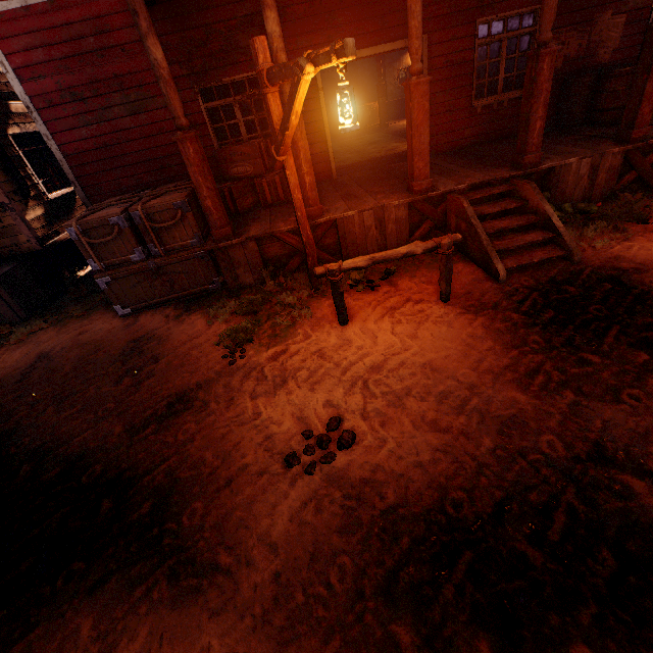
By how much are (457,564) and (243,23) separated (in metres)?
8.90

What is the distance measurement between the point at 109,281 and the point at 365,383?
509cm

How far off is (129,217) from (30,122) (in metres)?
6.12

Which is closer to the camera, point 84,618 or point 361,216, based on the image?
point 84,618

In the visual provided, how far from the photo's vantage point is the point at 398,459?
2908 mm

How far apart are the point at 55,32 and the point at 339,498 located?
9.17 metres

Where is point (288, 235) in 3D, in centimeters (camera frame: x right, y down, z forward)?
(-69, -164, 585)

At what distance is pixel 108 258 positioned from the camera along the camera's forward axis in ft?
19.2

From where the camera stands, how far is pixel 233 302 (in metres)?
5.75

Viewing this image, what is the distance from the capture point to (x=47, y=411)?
4.38 m

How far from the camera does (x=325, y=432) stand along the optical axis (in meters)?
3.28

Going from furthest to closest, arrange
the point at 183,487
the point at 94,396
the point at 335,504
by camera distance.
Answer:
the point at 94,396 → the point at 183,487 → the point at 335,504

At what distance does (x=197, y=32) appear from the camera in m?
6.30

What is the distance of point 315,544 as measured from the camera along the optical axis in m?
2.48

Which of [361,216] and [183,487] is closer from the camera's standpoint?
[183,487]

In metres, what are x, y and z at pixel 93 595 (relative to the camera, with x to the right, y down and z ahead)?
(-1.78, 2.05, 2.49)

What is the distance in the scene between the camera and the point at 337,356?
416 centimetres

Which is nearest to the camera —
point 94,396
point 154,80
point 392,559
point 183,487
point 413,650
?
point 413,650

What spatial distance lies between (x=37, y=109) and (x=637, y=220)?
1141cm

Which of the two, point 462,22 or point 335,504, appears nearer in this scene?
point 335,504

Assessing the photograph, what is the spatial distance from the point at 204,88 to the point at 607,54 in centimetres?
909

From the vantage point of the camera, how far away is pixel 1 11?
19.0 feet

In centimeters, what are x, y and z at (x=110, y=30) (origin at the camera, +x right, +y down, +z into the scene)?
(-404, -554, 611)
